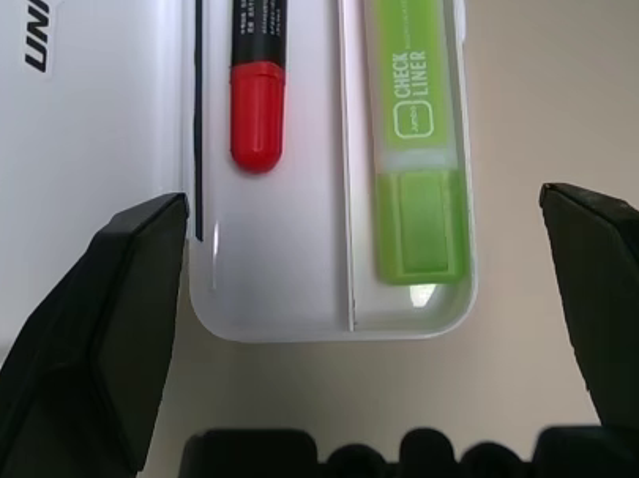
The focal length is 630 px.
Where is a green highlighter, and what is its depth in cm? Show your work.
Location: (420, 197)
Opposite edges: (371, 114), (451, 110)
Apparent size = √((451 − 371)² + (114 − 110)²) = 80 px
Real size ≈ 2.4 cm
Depth = focal length × real size ÷ apparent size = 630 × 2.4 ÷ 80 = 18.9 cm
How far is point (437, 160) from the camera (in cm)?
18.3
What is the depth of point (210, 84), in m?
0.198
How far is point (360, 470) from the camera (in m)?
0.067
